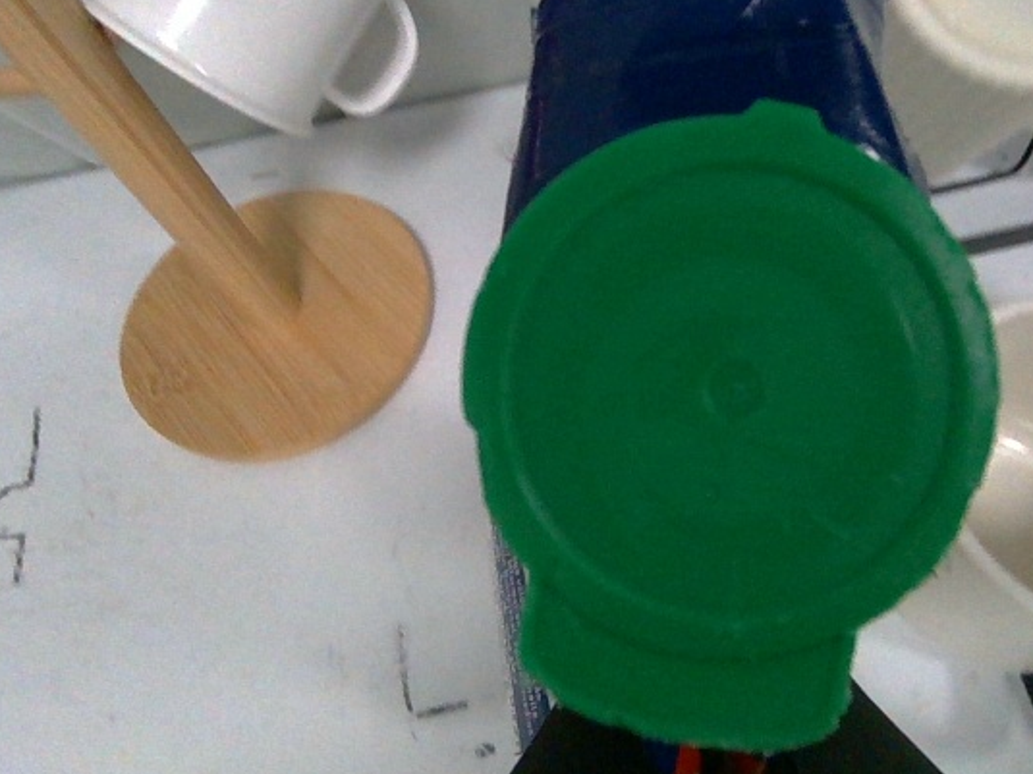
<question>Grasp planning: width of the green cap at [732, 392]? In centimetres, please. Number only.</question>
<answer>3.7</answer>
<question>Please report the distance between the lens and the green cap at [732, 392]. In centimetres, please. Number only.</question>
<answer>5.6</answer>
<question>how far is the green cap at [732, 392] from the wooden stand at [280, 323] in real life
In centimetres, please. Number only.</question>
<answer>28.3</answer>
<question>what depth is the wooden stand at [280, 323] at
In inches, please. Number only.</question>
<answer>12.0</answer>
